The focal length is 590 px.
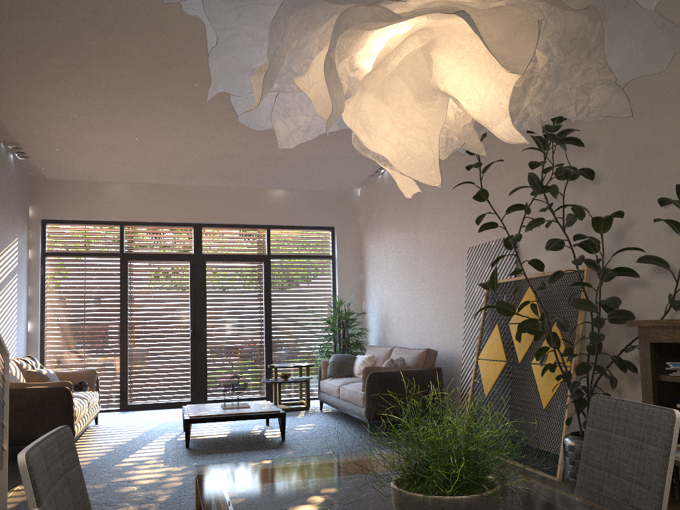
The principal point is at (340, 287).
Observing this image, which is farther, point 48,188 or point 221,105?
point 48,188

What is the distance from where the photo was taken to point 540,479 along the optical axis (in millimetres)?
1698

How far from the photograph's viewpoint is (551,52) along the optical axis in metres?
1.34

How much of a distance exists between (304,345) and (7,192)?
4.85 meters

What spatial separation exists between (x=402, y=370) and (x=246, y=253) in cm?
414

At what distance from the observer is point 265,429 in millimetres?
6962

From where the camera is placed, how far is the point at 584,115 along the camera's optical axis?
1.38 meters

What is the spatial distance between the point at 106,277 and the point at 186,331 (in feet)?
4.80

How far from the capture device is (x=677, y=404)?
11.3 ft

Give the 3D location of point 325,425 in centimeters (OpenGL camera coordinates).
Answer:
(-17, -167, -710)

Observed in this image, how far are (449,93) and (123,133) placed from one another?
20.3ft

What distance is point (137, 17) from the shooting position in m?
4.21

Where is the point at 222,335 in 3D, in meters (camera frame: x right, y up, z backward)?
(-1.90, -0.78, -9.48)

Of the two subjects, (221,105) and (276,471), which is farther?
(221,105)

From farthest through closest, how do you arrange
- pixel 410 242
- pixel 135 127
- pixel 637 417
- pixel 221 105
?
pixel 410 242 → pixel 135 127 → pixel 221 105 → pixel 637 417

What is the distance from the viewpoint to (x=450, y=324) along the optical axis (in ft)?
22.6

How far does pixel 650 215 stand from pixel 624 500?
2841 mm

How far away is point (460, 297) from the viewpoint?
21.8ft

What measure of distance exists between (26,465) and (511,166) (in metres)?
5.21

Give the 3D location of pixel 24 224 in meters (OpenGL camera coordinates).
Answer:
(-4.49, 0.90, -8.35)

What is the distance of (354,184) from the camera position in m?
9.26

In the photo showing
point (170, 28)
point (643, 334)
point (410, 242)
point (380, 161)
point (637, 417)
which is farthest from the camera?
point (410, 242)

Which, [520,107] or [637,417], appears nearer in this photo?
[520,107]
